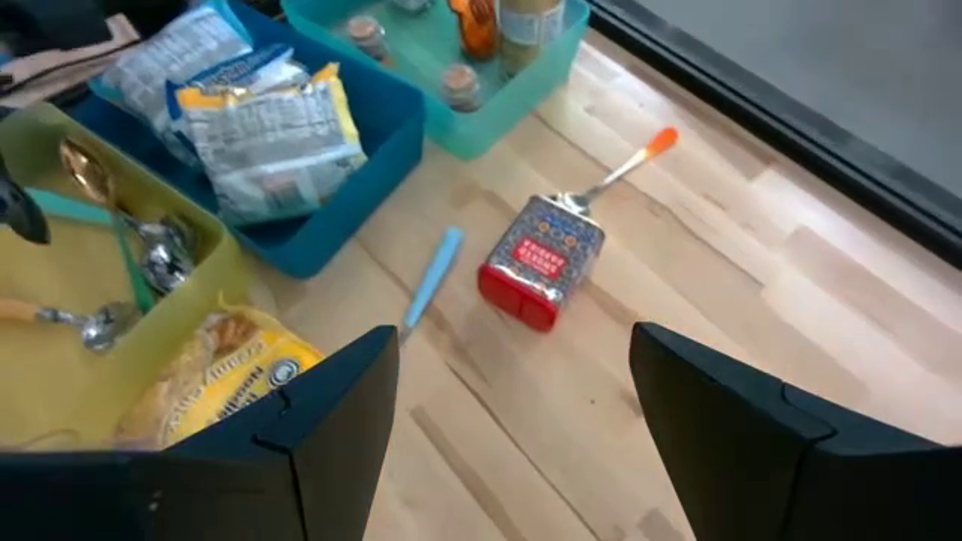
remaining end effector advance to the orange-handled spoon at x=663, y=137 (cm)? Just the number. 38.0
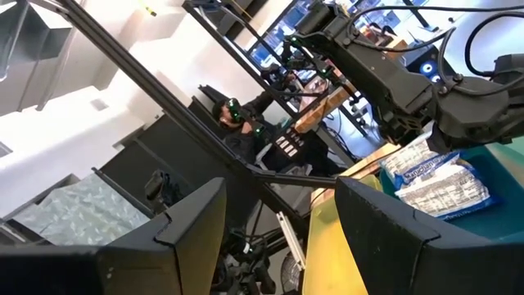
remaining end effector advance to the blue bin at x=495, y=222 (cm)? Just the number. 23.1
